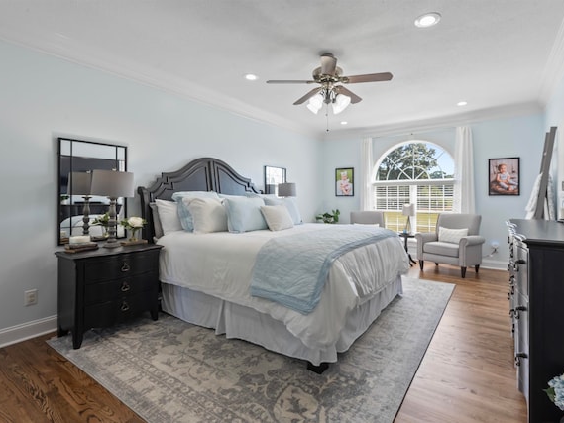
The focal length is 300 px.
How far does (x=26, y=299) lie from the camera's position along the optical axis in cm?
269

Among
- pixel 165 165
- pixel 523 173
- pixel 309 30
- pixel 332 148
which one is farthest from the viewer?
pixel 332 148

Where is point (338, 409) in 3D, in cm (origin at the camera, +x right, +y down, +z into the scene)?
(32, 113, 168)

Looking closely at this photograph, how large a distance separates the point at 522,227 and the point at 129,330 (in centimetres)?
326

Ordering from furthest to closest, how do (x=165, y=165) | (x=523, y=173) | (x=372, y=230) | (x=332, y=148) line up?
1. (x=332, y=148)
2. (x=523, y=173)
3. (x=165, y=165)
4. (x=372, y=230)

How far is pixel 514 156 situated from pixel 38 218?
6419 millimetres

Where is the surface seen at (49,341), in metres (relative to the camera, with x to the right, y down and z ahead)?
(-1.96, 1.10, 2.59)

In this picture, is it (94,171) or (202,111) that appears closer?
(94,171)

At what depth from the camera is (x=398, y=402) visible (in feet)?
5.67

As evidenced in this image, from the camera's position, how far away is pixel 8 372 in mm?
2137

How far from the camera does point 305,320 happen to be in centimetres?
195

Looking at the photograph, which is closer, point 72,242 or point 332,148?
point 72,242

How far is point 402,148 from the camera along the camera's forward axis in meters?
6.00

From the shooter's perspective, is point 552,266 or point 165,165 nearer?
point 552,266

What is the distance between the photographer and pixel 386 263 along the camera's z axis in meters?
2.88

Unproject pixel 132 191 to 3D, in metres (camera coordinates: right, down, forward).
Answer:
(-1.41, -0.19, 2.88)

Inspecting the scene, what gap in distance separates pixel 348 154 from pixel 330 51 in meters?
3.76

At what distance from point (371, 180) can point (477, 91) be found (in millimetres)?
2551

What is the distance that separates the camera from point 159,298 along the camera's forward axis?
3106 mm

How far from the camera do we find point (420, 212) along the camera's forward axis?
5.80 metres

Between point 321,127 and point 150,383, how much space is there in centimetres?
538

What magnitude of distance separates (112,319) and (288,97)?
3.47m

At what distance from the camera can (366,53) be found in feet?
9.82
